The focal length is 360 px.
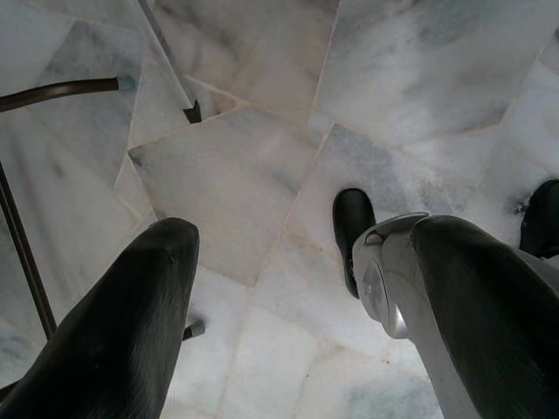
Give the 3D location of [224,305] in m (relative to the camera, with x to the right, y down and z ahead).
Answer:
(-0.107, 0.180, 0.644)

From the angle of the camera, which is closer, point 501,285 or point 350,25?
point 501,285

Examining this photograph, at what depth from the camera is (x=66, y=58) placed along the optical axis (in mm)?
614

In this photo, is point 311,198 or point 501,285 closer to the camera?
point 501,285

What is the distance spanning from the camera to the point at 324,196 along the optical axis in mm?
602

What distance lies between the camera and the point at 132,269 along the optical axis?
69 mm

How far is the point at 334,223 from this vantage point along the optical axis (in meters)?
0.595

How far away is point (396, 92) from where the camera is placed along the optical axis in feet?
1.870

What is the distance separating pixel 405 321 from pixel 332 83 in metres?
0.454

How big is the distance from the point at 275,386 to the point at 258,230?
0.977 feet

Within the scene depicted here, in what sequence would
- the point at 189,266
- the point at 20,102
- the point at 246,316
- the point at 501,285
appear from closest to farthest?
1. the point at 501,285
2. the point at 189,266
3. the point at 20,102
4. the point at 246,316

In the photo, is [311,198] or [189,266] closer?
[189,266]

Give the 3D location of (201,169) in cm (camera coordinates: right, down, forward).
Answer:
(-14.4, -6.7, 61.7)

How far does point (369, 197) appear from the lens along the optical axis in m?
0.595

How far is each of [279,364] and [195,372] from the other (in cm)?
16.3

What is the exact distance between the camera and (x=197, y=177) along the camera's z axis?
0.620 meters

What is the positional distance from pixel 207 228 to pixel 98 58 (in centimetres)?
35.0

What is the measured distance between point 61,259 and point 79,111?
279 millimetres

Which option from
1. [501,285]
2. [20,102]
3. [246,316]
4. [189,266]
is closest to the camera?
[501,285]

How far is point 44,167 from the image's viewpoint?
644 millimetres

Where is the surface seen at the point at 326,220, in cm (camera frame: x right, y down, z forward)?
(7.3, 2.1, 60.6)

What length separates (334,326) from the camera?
627 millimetres

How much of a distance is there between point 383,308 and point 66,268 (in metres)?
0.602
